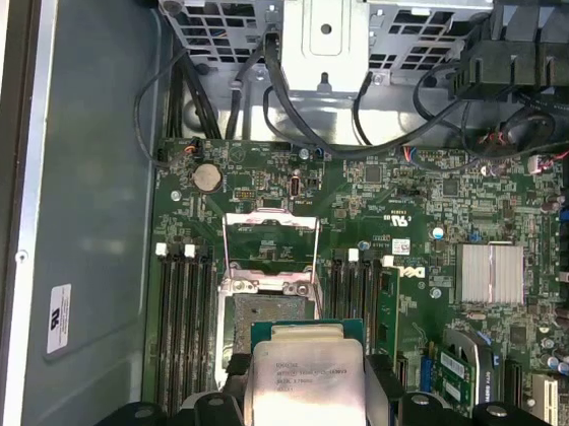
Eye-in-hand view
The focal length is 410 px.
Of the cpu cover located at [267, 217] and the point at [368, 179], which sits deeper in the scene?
the point at [368, 179]

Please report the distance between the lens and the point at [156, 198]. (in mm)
~303 mm

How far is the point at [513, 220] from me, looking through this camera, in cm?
~29.6 cm

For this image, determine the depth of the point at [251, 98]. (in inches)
~12.6 in

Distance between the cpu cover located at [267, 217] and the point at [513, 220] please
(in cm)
~18.6 cm

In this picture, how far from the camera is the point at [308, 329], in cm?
~16.1 cm

